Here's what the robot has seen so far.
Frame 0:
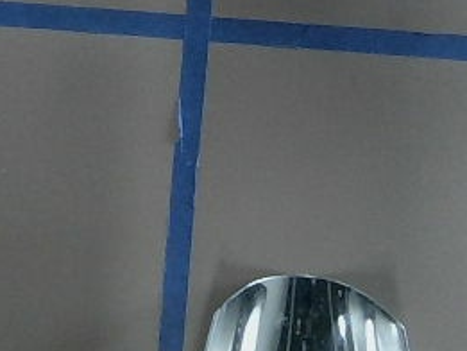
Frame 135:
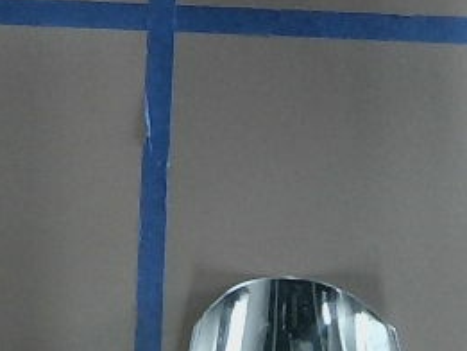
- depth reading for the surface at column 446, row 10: 32.0 centimeters.
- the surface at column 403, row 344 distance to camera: 32.2 centimeters.
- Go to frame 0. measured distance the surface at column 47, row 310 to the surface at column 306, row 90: 13.7 centimeters.
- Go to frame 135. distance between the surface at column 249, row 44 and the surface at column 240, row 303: 9.8 centimeters.
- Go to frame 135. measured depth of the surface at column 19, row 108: 30.5 centimeters.
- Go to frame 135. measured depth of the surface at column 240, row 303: 30.8 centimeters.
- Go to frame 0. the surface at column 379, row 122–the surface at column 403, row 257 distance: 5.5 centimeters.
